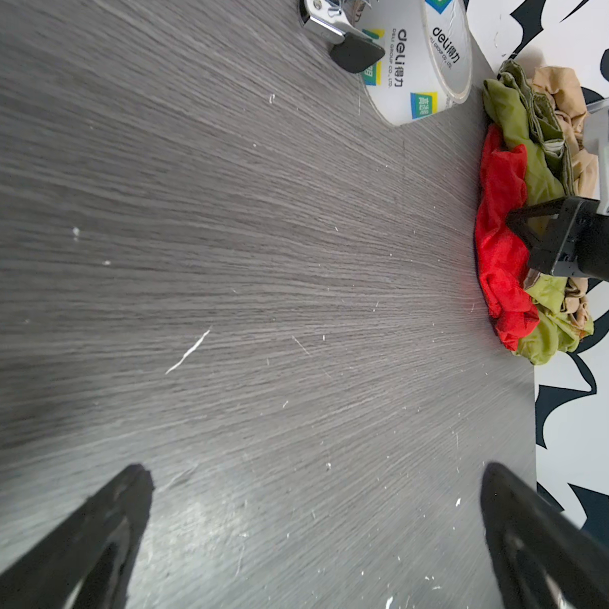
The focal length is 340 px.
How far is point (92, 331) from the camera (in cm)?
11.4
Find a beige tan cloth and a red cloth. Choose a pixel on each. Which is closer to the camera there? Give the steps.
Beige tan cloth: pixel (553, 81), depth ≈ 47.9 cm
Red cloth: pixel (503, 252), depth ≈ 38.8 cm
Compare the depths: 38.8 < 47.9
Answer: red cloth
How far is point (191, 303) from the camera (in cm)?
14.0
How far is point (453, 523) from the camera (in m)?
0.340
